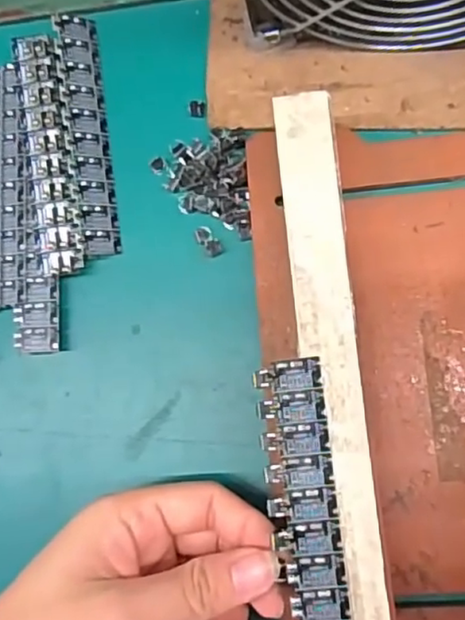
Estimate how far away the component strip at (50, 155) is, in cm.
27.5
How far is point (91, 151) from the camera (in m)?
0.272
